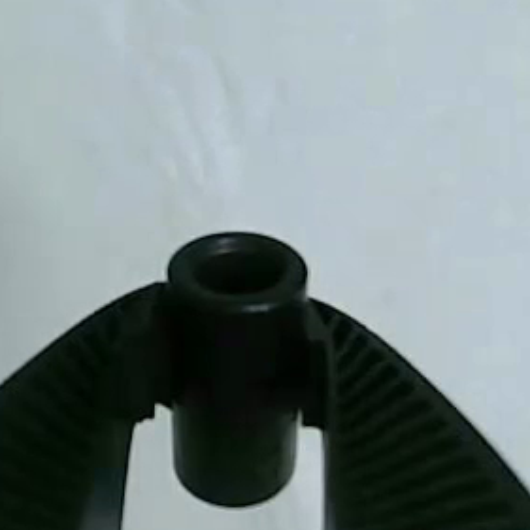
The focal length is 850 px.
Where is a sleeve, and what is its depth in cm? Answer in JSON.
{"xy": [236, 395], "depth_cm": 12.6}
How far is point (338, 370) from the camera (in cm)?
11.4
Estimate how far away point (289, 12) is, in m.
0.246
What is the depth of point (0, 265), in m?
0.233
